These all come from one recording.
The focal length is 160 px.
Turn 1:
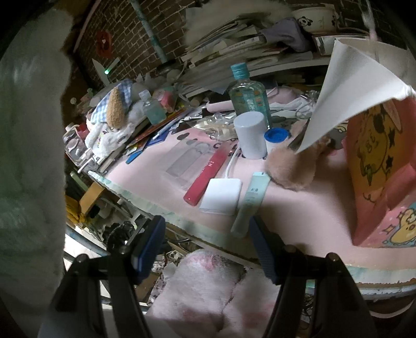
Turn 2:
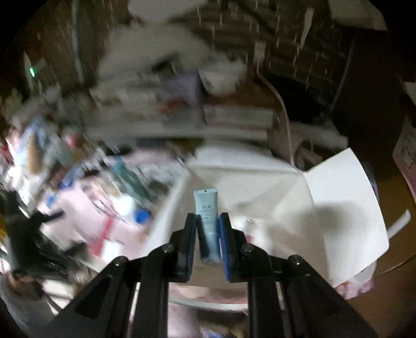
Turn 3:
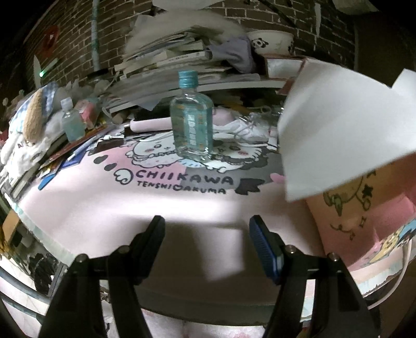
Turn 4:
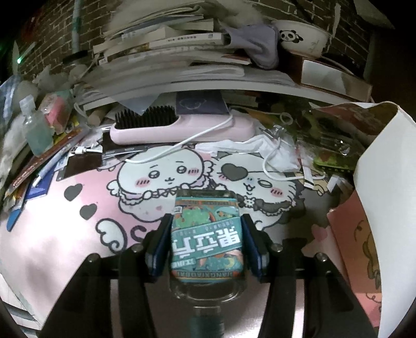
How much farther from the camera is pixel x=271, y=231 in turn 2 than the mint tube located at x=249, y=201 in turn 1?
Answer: 4.9 inches.
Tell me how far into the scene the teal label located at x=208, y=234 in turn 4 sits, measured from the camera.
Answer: 3.8 inches.
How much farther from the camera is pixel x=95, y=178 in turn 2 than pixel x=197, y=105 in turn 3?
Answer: 7.3 inches.
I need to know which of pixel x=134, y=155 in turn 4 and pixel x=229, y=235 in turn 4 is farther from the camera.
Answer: Pixel x=134, y=155 in turn 4.
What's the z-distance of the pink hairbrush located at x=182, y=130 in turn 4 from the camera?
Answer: 7.4 inches.
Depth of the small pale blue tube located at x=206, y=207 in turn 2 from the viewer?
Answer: 5.1 inches.
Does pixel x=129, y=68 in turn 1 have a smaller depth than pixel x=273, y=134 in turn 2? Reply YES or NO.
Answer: NO.
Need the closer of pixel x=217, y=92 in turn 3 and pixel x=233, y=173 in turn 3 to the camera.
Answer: Pixel x=233, y=173 in turn 3.
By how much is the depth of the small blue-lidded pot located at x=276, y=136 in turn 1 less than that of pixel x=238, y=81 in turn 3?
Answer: 3.2 inches.
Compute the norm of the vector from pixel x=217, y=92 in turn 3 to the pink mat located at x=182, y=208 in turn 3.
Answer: 11.6 inches.
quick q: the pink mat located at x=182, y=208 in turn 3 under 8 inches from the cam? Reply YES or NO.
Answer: YES.
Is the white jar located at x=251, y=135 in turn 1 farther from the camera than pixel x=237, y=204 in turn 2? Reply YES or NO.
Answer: NO.
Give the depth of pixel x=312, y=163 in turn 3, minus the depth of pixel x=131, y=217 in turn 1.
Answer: -51.3 inches.
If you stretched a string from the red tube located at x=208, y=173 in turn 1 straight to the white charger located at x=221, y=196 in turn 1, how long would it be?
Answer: 1.6 inches.
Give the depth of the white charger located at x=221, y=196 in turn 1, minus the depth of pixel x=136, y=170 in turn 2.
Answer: -7.6 inches.
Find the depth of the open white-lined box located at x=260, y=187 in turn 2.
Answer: 8.4 inches.
